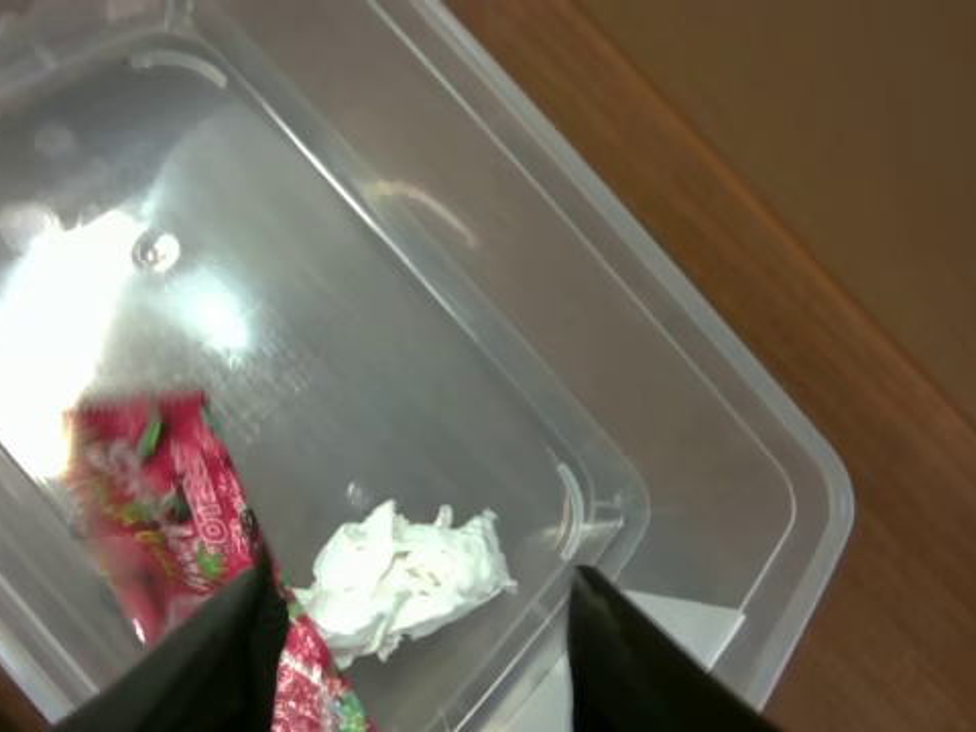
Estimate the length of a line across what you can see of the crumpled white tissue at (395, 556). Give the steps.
Physical span ≈ 4.3 cm
Opposite edges: (372, 511), (434, 630)
Span in the image = √((434 - 372)² + (630 - 511)²) = 134 px
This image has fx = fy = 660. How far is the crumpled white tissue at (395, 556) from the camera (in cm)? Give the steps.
Distance from the camera = focal length · physical span / span in the image = 660 · 4.3 / 134 = 21.2 cm
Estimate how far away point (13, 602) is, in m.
0.212
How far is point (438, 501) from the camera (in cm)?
26.2
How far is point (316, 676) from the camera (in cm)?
17.7
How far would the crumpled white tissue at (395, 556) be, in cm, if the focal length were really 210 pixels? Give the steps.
Distance from the camera = focal length · physical span / span in the image = 210 · 4.3 / 134 = 6.7 cm
